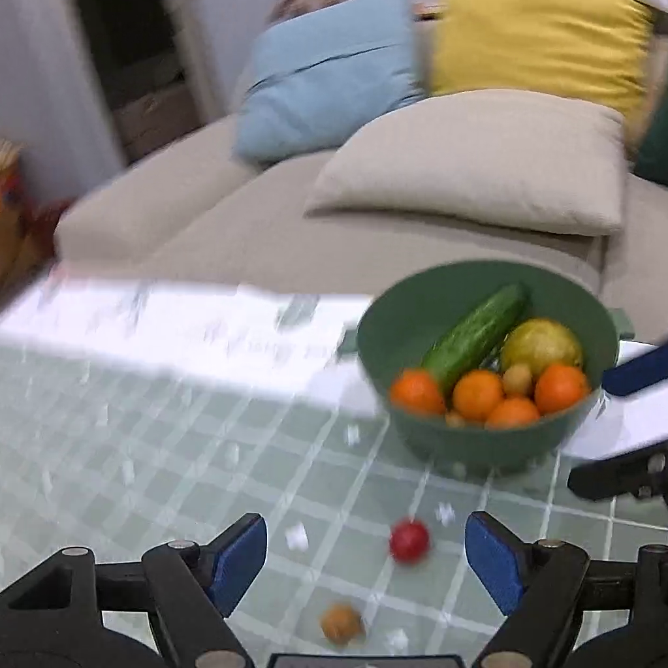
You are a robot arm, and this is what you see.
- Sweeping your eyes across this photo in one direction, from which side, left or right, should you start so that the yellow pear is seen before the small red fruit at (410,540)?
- right
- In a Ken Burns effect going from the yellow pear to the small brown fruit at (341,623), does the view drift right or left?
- left
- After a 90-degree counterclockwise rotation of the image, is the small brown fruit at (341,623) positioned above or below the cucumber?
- below
